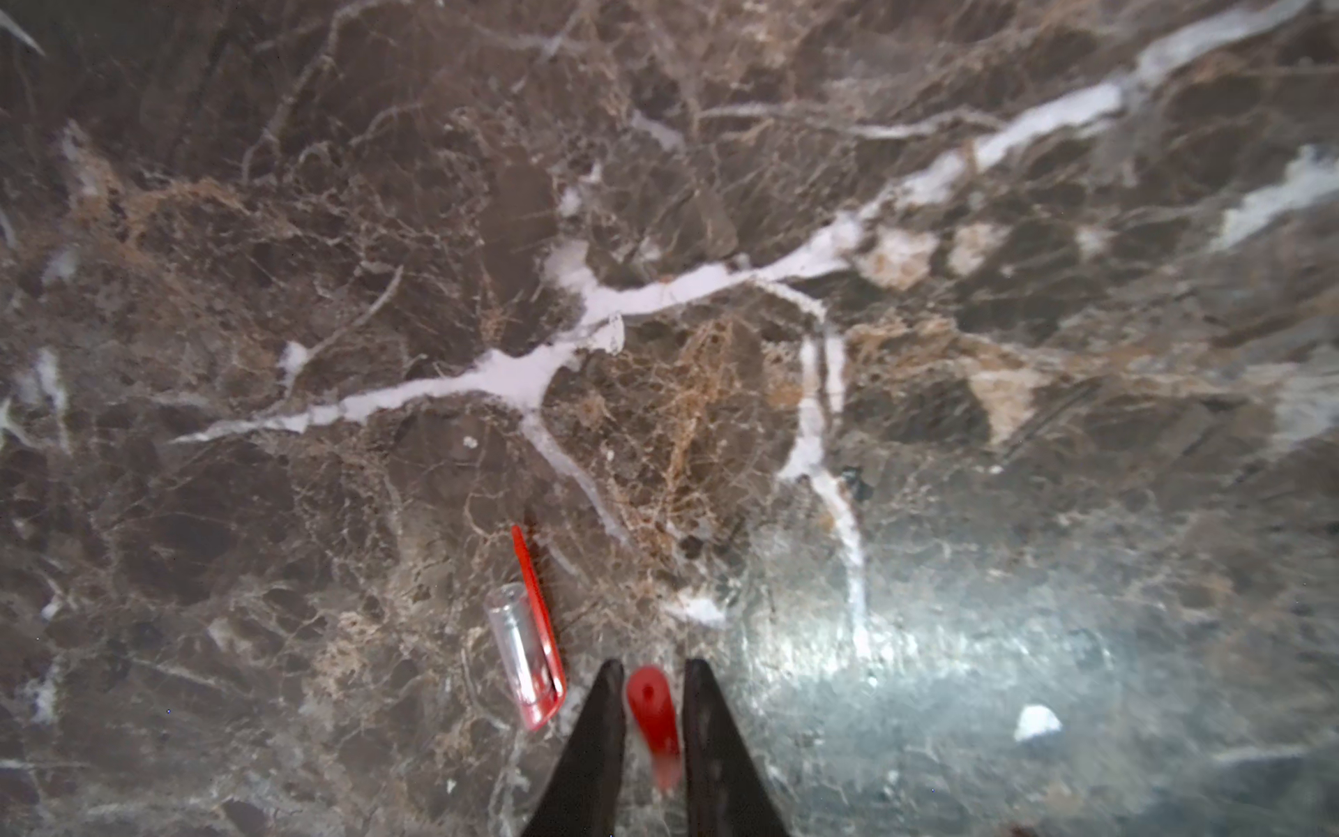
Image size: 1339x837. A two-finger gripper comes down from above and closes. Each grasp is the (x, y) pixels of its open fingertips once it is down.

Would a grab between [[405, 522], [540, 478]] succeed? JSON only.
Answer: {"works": false, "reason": "misses"}

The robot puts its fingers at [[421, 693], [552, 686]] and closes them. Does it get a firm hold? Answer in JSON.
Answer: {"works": false, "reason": "finger_hits_object"}

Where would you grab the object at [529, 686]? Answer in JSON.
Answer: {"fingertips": [[471, 653], [600, 611]]}

